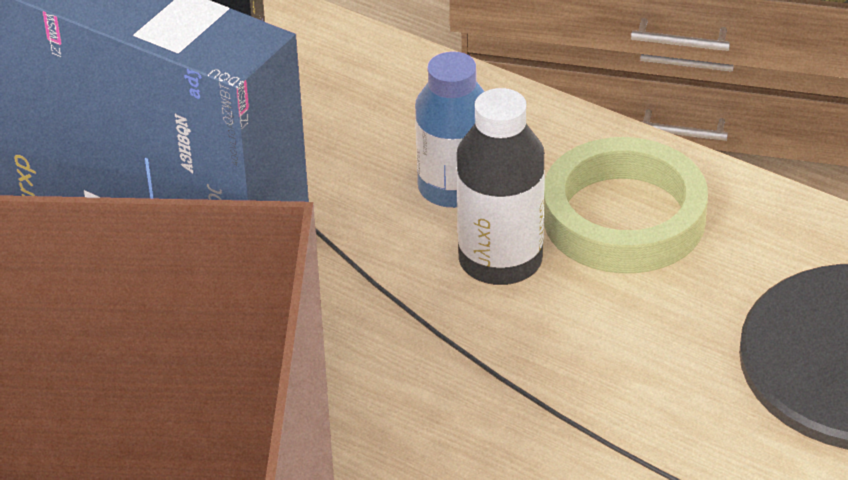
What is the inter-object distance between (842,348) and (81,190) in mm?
452

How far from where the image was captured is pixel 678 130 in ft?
9.271

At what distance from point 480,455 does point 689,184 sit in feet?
0.805

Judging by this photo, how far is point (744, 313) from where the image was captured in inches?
53.69

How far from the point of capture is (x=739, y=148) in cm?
286.8

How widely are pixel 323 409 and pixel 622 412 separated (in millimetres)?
206

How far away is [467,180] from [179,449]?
24.3 cm

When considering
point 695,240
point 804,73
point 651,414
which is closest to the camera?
point 651,414

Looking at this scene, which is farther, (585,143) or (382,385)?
(585,143)

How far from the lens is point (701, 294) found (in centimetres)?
137.7

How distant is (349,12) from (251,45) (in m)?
0.498

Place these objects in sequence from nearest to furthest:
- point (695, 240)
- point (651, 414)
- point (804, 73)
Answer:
point (651, 414)
point (695, 240)
point (804, 73)

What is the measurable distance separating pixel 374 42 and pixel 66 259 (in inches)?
18.61

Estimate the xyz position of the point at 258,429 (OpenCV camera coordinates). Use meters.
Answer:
(-0.090, 0.103, 1.224)

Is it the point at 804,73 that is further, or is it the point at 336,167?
the point at 804,73

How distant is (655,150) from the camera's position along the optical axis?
1.441 meters

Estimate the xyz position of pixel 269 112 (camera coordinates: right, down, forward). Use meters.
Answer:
(-0.076, -0.063, 1.116)

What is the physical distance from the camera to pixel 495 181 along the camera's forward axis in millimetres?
1330

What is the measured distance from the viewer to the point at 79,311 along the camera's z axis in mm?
1170

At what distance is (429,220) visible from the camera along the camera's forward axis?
4.699 ft

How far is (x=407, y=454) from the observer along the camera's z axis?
128.6cm

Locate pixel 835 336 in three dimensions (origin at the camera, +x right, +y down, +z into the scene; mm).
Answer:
(242, 57, 1328)
